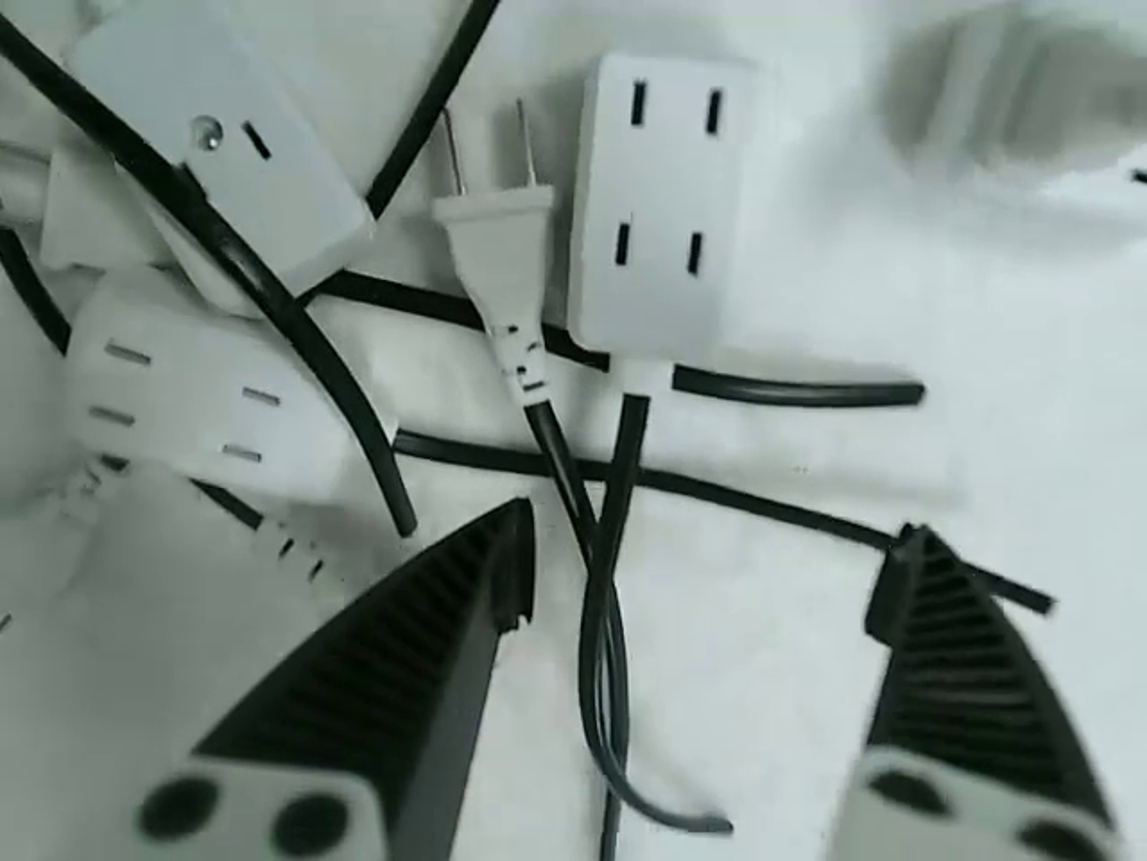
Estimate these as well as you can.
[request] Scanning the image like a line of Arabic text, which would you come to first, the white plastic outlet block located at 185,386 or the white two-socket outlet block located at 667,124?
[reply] the white two-socket outlet block
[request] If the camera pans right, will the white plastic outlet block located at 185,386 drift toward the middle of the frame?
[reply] no
